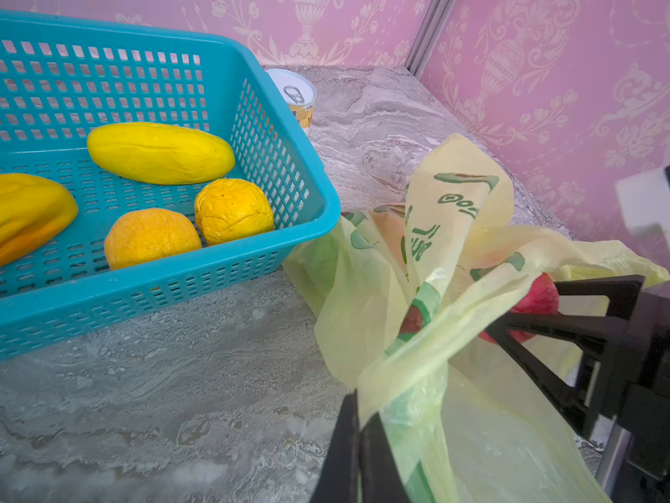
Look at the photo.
The true width of the yellow fruit seen at 150,152 is 0.055 m.
In the real scene, the small white-topped can seen at 297,91 and the teal basket seen at 57,76 are separated by 0.235 m, point to point.
Along the camera's viewing axis, the teal basket is 0.256 m out.
